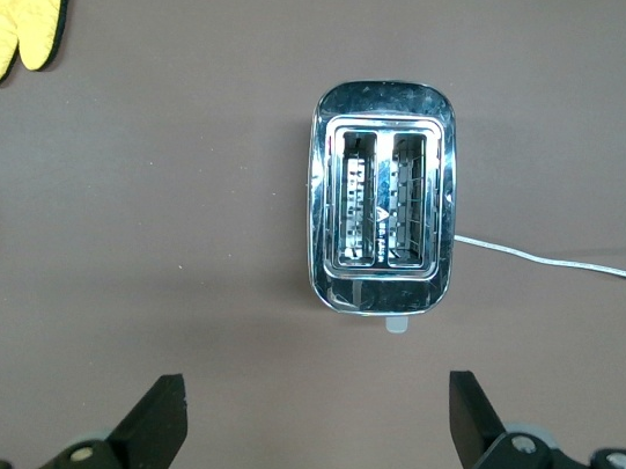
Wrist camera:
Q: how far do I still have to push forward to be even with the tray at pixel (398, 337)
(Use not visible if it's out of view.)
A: not visible
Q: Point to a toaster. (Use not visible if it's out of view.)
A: (382, 210)
